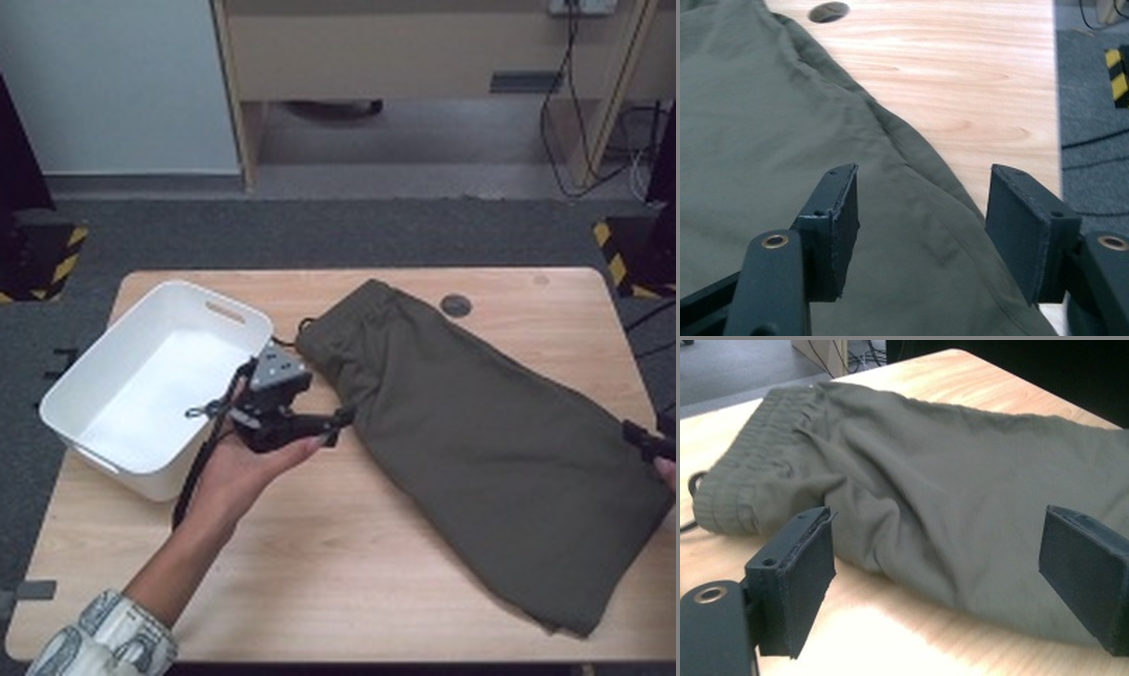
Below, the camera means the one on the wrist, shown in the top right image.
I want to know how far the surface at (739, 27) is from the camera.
~307 millimetres
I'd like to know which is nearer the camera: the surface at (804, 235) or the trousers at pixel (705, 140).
The surface at (804, 235)
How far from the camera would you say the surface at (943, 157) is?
~220 millimetres
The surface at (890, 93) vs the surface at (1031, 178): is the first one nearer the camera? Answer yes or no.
No
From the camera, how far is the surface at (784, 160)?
~216 millimetres
